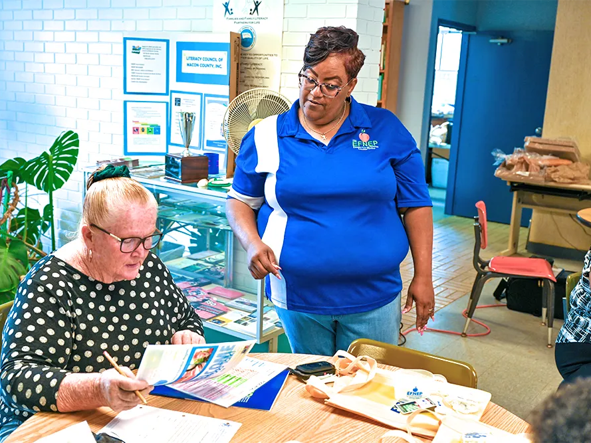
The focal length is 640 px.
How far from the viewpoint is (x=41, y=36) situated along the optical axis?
5.14 m

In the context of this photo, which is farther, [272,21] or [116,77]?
[116,77]

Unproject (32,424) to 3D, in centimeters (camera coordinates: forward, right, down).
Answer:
(150, -62, 48)

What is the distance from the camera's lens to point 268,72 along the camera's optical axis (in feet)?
12.6

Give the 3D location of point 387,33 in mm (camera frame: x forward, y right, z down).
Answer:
(7965, 1141, -2342)

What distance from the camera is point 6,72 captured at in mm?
5496

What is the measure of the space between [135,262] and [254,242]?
0.54 m

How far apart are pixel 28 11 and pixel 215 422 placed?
184 inches

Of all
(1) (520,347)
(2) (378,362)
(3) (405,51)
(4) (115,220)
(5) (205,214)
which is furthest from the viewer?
(3) (405,51)

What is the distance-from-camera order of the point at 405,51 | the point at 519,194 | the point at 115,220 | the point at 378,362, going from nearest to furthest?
the point at 115,220, the point at 378,362, the point at 519,194, the point at 405,51

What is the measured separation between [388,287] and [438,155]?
27.2 feet

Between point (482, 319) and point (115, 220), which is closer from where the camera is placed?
point (115, 220)

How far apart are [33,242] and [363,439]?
146 inches

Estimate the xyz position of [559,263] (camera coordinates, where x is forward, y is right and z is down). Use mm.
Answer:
(6566, 2691, 427)

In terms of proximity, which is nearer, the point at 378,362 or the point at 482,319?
the point at 378,362

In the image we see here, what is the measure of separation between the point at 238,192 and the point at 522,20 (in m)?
6.70

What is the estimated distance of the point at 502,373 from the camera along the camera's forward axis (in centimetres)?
397

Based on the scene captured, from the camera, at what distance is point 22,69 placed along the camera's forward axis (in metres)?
5.36

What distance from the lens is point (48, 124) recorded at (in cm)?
524

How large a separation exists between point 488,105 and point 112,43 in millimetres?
5170

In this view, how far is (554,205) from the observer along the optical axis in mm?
6577

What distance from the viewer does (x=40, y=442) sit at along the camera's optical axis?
141cm

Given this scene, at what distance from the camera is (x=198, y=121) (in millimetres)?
4081
